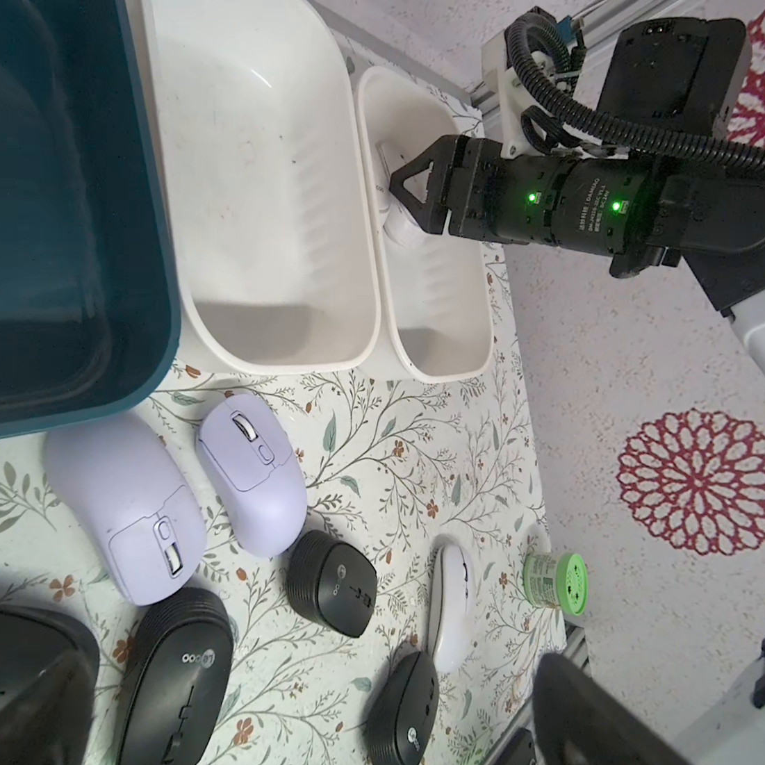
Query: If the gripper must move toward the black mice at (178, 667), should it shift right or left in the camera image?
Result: Left.
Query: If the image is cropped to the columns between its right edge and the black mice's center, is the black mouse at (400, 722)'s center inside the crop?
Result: Yes.
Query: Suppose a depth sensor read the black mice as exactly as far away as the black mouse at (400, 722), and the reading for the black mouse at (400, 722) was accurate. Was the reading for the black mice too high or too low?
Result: Too high.
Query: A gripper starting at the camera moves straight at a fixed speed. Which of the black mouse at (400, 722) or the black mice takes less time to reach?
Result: The black mice.
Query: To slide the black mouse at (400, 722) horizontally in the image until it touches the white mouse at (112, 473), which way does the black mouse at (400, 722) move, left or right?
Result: Left.
